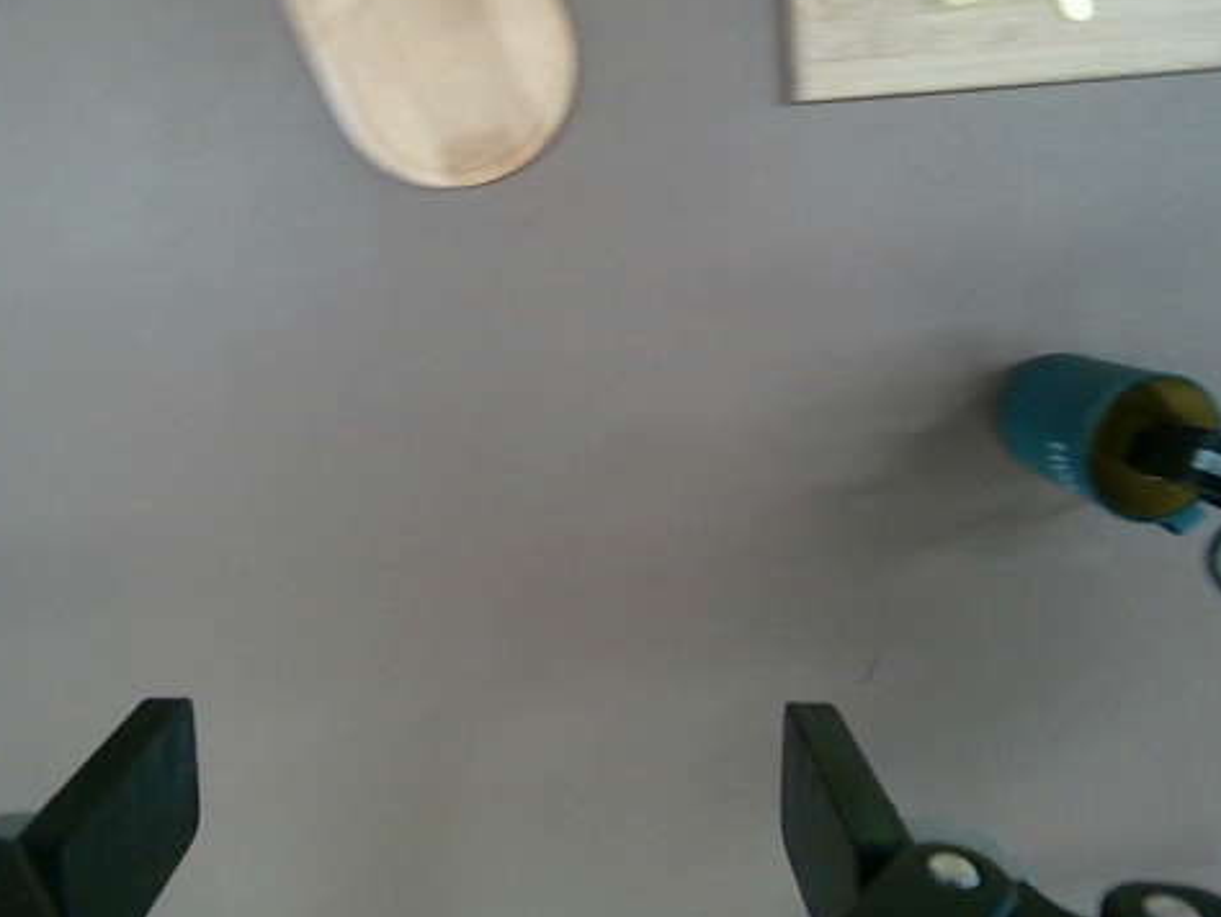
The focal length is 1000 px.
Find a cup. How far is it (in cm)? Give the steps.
Location: (1072, 410)
Edge pixels: (1092, 500), (1123, 365)
Size in the image = sqrt((1123 - 1092)^2 + (500 - 365)^2) = 139 px
Actual size: about 7.6 cm
Distance from the camera = focal length * actual size / size in the image = 1000 * 7.6 / 139 = 54.7 cm
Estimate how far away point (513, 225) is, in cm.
58.9
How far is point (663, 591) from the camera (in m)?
0.630
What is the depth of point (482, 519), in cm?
61.8
